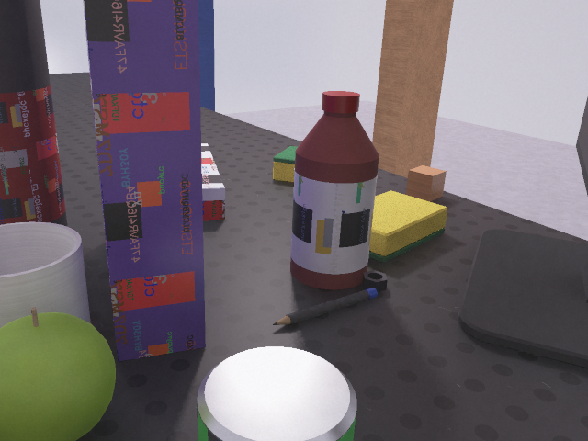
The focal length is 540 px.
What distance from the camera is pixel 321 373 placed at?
0.302 meters

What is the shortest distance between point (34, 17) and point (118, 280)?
0.774 ft

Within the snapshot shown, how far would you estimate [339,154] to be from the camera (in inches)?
16.73

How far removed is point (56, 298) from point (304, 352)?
0.500 ft

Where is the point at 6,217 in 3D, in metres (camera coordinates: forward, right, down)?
(0.444, -0.240, -0.003)

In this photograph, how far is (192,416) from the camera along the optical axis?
31.5 cm

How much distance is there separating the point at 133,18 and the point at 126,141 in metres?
0.066

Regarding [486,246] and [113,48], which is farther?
[486,246]

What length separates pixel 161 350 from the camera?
0.366 m

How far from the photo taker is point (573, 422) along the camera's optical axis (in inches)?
12.92

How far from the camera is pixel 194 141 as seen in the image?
1.054 ft

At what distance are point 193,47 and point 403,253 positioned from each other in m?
0.315

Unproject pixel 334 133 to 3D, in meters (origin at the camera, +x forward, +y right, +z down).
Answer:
(0.429, 0.032, -0.068)

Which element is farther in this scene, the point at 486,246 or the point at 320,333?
the point at 486,246

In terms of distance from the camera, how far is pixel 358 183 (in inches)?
17.05

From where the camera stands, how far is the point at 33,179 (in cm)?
44.8
